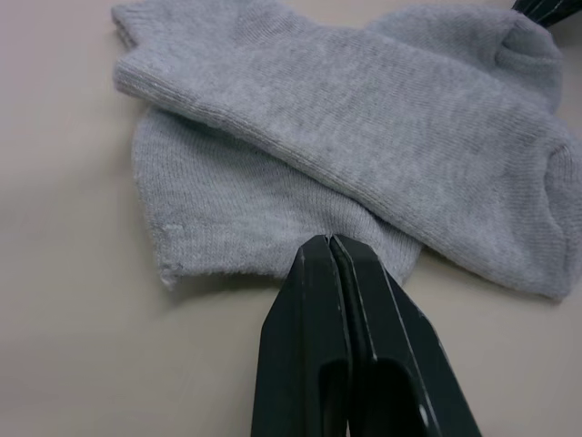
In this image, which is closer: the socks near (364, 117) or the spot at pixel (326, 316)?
spot at pixel (326, 316)
